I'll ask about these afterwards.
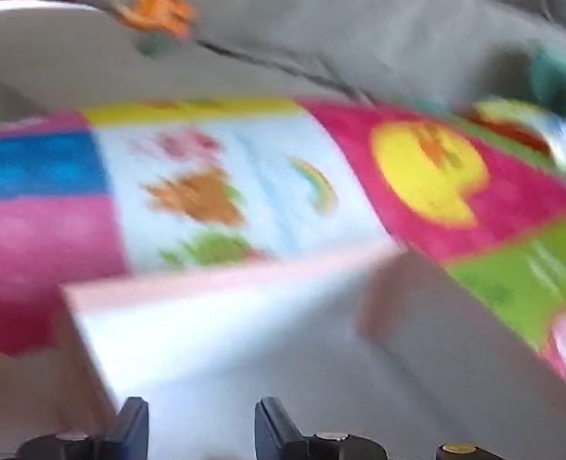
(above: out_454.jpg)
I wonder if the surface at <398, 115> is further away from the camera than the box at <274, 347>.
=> yep
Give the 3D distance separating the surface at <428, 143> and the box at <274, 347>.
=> 29.6 centimetres
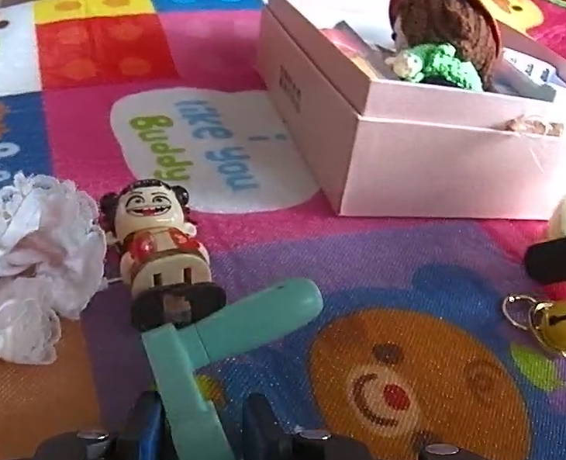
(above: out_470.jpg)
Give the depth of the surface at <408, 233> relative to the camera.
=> 26.4 centimetres
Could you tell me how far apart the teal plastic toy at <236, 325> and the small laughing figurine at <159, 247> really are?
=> 4.5 centimetres
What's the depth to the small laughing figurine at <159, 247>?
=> 18.8 centimetres
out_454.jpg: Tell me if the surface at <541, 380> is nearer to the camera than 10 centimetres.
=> nope
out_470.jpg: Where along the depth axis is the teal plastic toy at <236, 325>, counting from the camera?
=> 15.9 centimetres
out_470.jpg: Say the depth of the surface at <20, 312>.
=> 16.2 centimetres
